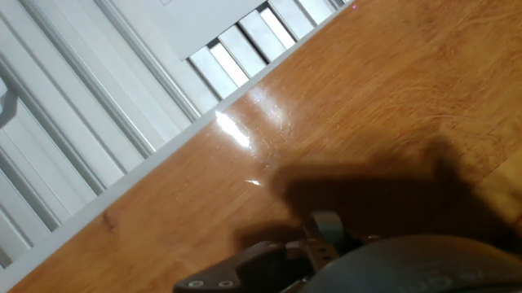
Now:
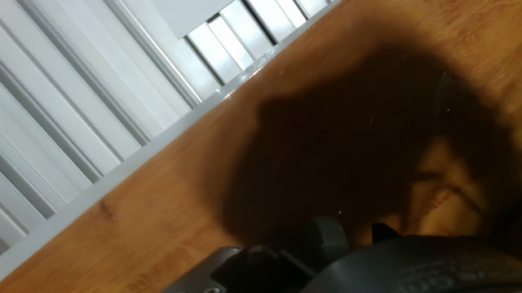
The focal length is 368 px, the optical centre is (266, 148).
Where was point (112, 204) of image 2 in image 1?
[114, 216]
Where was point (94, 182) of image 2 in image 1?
[98, 194]
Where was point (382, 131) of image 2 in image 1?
[374, 141]
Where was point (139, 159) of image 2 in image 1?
[141, 172]
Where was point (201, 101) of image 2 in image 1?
[200, 116]
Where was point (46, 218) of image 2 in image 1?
[51, 231]
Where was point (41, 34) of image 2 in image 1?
[60, 59]
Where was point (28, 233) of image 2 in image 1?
[32, 247]
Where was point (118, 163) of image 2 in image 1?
[121, 175]
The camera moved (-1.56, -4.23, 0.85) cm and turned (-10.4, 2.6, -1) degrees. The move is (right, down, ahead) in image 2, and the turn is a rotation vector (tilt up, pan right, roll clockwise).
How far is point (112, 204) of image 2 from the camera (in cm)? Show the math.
In image 1: (114, 216)
Lens distortion: small
Without the rotation = (114, 216) rotated by (10.4, -2.6, 1) degrees = (96, 146)
Shift in y = 146 - 204 = -58 px
Pixels from centre = 146 - 148 = -2 px
Depth = (focal length · move down - pixels from centre · move ahead) / shift = (368 · (-4.23) - (-2) · 0.85) / (-58) = (-1556.64 - (-1.7)) / (-58) = -1554.94 / (-58) = 26.8 cm
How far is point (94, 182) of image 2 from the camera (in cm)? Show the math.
In image 1: (98, 194)
Lens distortion: small
Without the rotation = (98, 194) rotated by (10.4, -2.6, 1) degrees = (78, 124)
Shift in y = 124 - 182 = -58 px
Pixels from centre = 124 - 148 = -24 px
Depth = (focal length · move down - pixels from centre · move ahead) / shift = (368 · (-4.23) - (-24) · 0.85) / (-58) = (-1556.64 - (-20.4)) / (-58) = -1536.24 / (-58) = 26.5 cm
